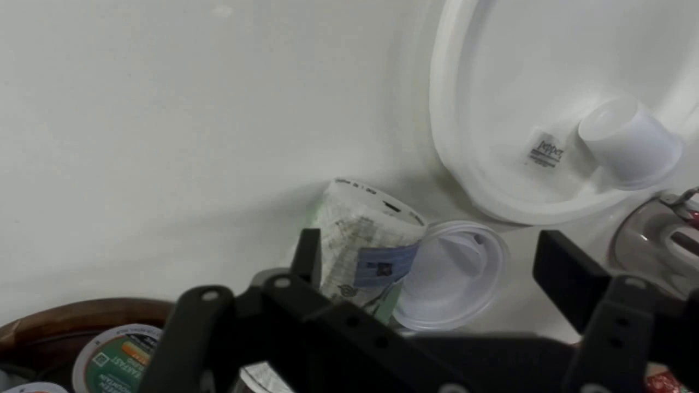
how long is the thing, the small white pod cup
a) 59 mm
b) 32 mm
Answer: a
